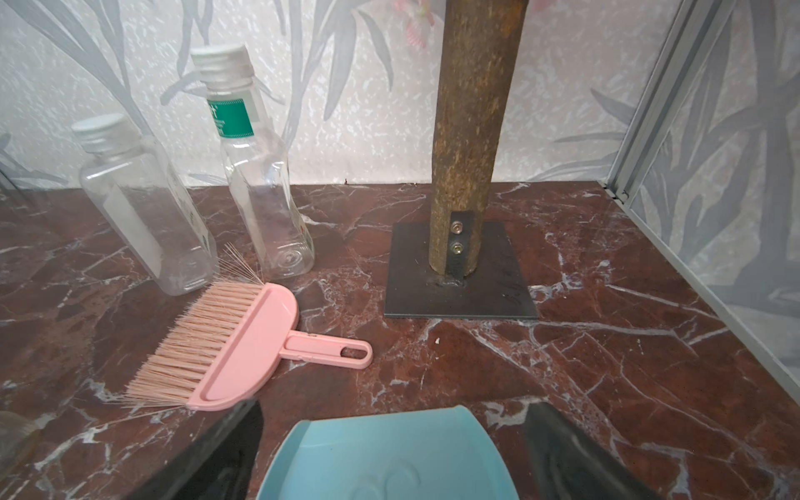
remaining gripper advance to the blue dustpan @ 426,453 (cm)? 4.9 cm
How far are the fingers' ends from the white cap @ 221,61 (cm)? 25.2 cm
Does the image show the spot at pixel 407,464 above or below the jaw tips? below
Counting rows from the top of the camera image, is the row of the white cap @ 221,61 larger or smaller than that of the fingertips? smaller
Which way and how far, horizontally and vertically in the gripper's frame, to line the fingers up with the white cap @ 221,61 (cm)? left: 12.9 cm, up: 11.3 cm
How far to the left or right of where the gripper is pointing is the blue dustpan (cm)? right: 2.2 cm
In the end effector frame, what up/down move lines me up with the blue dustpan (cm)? down: 10.6 cm
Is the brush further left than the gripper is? yes
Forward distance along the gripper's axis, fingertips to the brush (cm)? 12.5 cm
